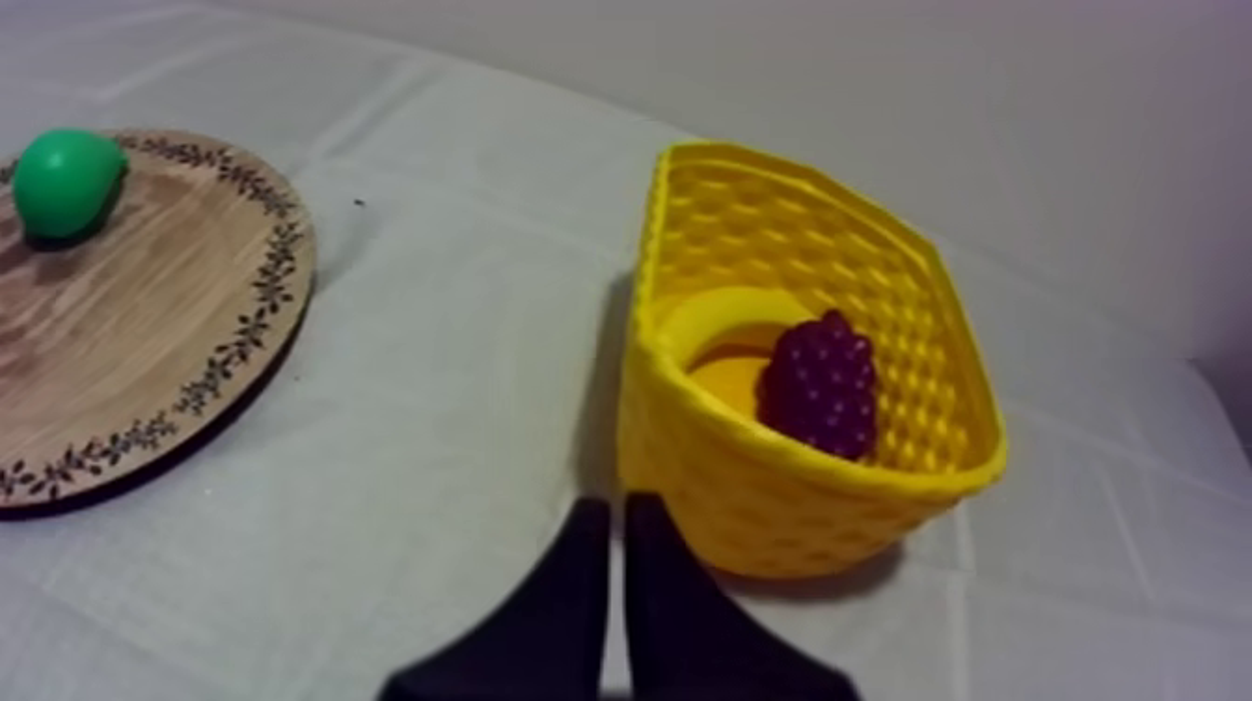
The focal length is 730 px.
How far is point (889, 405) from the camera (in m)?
0.393
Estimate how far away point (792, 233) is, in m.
0.424
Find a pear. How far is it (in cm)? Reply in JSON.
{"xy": [68, 183], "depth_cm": 30.2}
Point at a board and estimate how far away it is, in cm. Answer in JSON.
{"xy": [129, 336], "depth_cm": 29.8}
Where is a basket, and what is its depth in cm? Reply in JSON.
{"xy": [783, 496], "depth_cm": 26.2}
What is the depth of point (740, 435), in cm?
24.5
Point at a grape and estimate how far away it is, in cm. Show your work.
Pixel: (822, 383)
Opposite edges: (759, 384), (876, 384)
Apparent size = 876 - 759 = 117 px
Physical size ≈ 6.5 cm
Distance from the camera = focal length * physical size / apparent size = 730 * 6.5 / 117 = 40.6 cm
